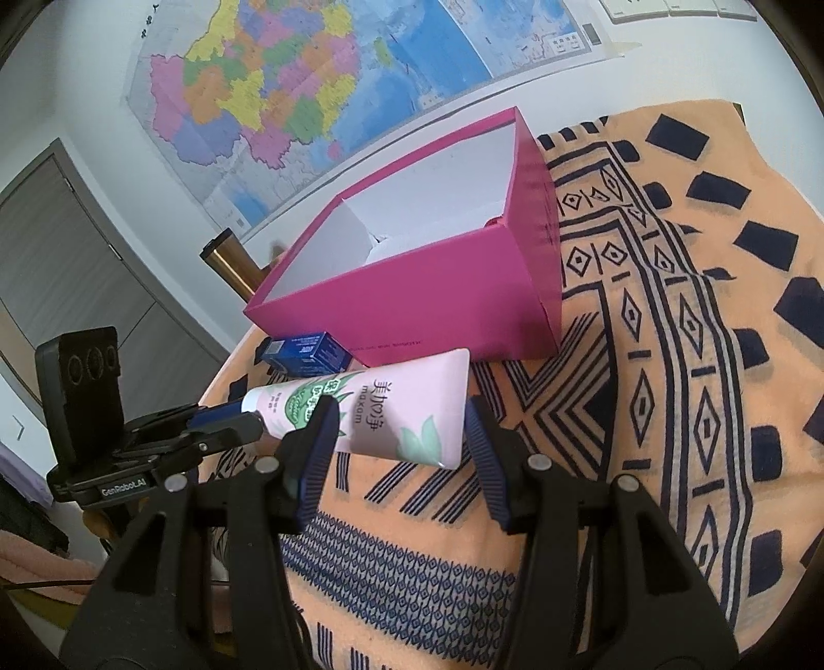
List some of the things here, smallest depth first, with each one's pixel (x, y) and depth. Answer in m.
- pink box: [453, 243]; 0.152 m
- small blue box: [316, 354]; 0.259 m
- gold tumbler: [225, 254]; 0.527 m

